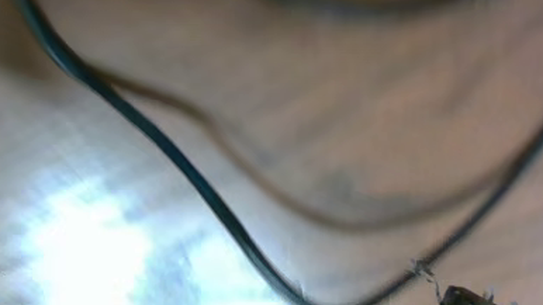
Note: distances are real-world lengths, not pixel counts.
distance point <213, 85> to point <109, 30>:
0.039 metres
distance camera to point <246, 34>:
0.156 metres
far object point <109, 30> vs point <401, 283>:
Point <401, 283>
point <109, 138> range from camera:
0.152 metres
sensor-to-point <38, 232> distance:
0.154 metres
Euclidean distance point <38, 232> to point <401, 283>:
0.155 metres
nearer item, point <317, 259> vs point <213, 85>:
Point <213, 85>
